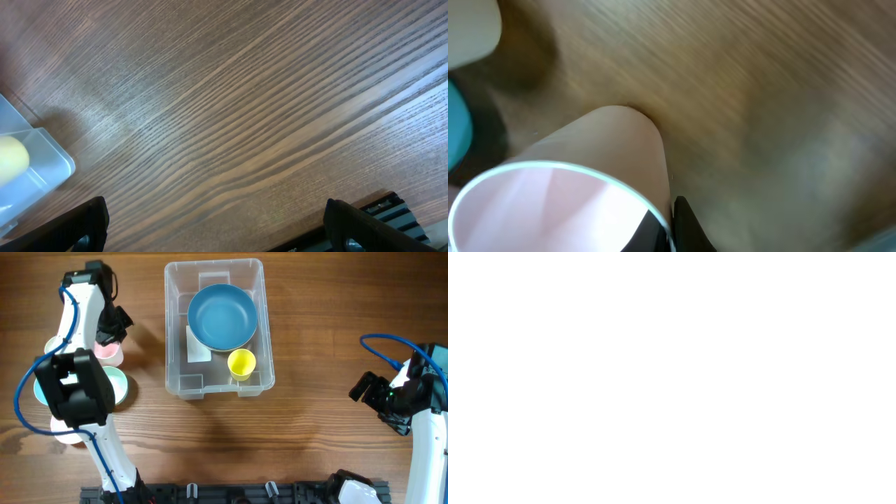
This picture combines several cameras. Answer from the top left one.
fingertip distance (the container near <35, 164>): 13.3 in
